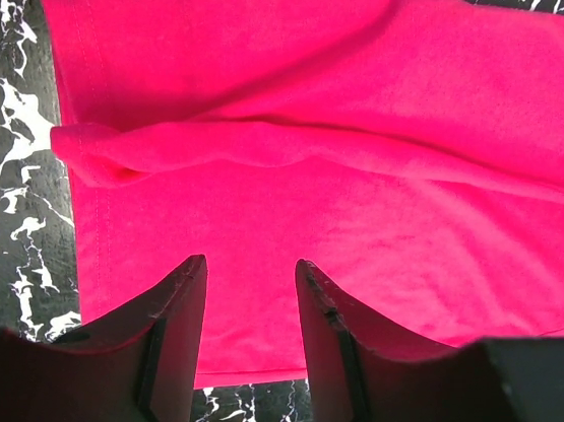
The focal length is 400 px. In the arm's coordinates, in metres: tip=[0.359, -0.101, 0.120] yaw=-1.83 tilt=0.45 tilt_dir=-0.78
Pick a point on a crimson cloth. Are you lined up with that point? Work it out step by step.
Crimson cloth: at (382, 136)
Spot straight below the gripper: (212, 168)
Error right in the picture ≈ 0.105 m
Error up in the picture ≈ 0.019 m
Picture right, in the arm's axes = (cos(yaw), sin(yaw)) = (cos(-1.83), sin(-1.83)) = (-0.256, -0.967)
Picture up, in the arm's axes = (-sin(yaw), cos(yaw)) = (0.967, -0.256)
Move = error right × picture right + error up × picture up = 0.105 × (-0.256, -0.967) + 0.019 × (0.967, -0.256) = (-0.009, -0.106) m
Goal = tip + move = (0.359, -0.101) + (-0.009, -0.106) = (0.350, -0.207) m
Distance to move = √((-0.009)² + (-0.106)²) = 0.106 m
Lined up (within 0.02 m)? 0.106 ≥ 0.02, so no
